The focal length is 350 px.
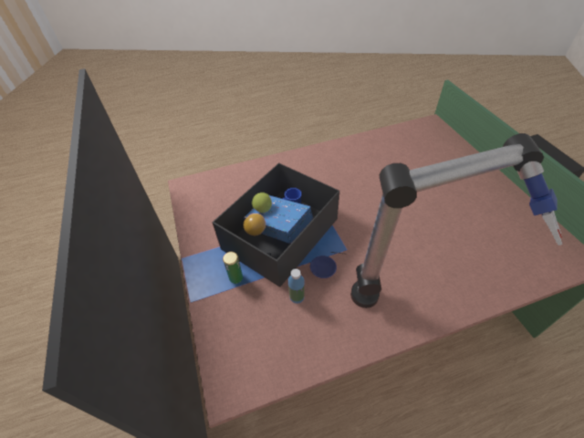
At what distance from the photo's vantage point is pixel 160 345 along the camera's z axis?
1.186m

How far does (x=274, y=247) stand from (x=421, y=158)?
88.4cm

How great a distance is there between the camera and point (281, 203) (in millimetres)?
1380

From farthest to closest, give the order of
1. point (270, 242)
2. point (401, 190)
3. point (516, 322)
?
point (516, 322)
point (270, 242)
point (401, 190)

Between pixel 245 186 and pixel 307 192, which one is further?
pixel 245 186

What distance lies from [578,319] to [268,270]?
1.668m

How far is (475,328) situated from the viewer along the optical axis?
1780 mm

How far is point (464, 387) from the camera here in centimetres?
160.1

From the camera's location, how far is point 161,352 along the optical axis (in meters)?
1.182

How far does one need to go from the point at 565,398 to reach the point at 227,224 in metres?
1.666

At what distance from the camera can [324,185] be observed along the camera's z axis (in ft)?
4.561

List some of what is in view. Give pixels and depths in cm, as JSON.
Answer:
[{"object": "can", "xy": [233, 267], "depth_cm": 121.7}, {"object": "bottle", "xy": [296, 286], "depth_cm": 115.6}, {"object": "bowl", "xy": [323, 266], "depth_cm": 133.2}, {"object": "box", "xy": [285, 219], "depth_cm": 130.4}]

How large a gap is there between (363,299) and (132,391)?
737mm

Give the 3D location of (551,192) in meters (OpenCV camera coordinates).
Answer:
(0.728, -0.073, 0.983)

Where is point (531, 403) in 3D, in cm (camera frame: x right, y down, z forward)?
(105.7, 81.5, 154.8)

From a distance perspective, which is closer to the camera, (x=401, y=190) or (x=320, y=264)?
(x=401, y=190)

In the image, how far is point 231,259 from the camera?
1.209 m

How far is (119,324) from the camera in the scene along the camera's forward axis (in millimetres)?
872
